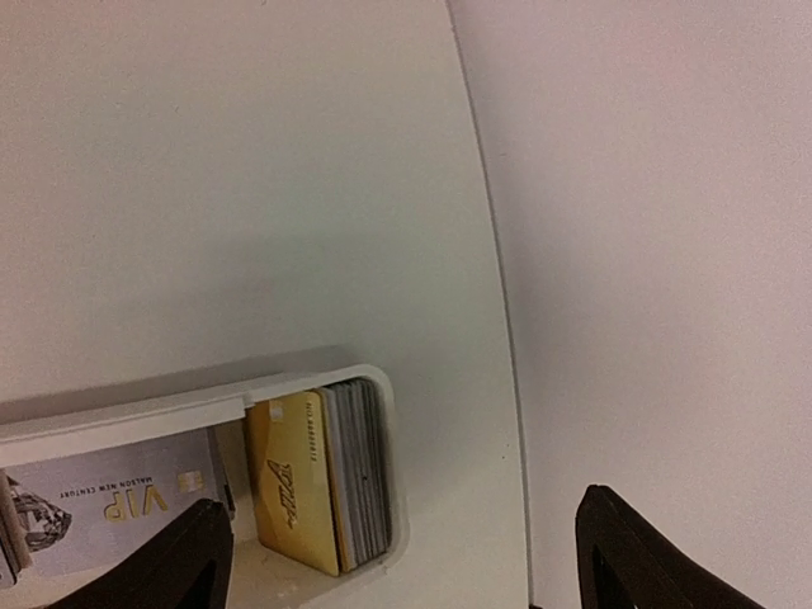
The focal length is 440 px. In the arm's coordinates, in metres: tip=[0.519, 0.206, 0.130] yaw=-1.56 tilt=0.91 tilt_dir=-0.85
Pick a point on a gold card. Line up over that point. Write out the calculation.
Gold card: pixel (286, 425)
Spot straight below the gripper: (216, 444)
Error right in the picture: about 0.028 m
Error up in the picture: about 0.008 m
Picture right, in the arm's axes = (cos(yaw), sin(yaw)) = (cos(-1.56), sin(-1.56)) = (0.011, -1.000)
Picture up, in the arm's axes = (-sin(yaw), cos(yaw)) = (1.000, 0.011)
Move = error right * picture right + error up * picture up = 0.028 * (0.011, -1.000) + 0.008 * (1.000, 0.011) = (0.008, -0.028) m
Target = tip + move = (0.519, 0.206) + (0.008, -0.028) = (0.527, 0.178) m
Length of the move = sqrt(0.008^2 + (-0.028)^2) = 0.029 m
Lined up already (within 0.02 m)? 0.029 >= 0.02, so no
